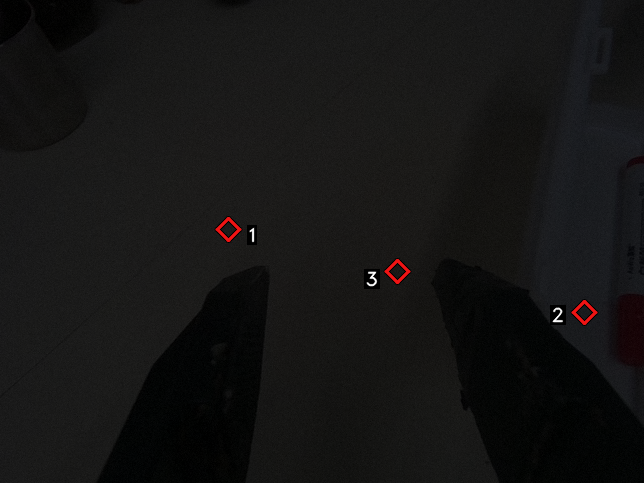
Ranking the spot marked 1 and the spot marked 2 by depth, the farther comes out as the spot marked 1.
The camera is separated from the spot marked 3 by 0.212 meters.
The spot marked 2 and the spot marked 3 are 0.092 meters apart.
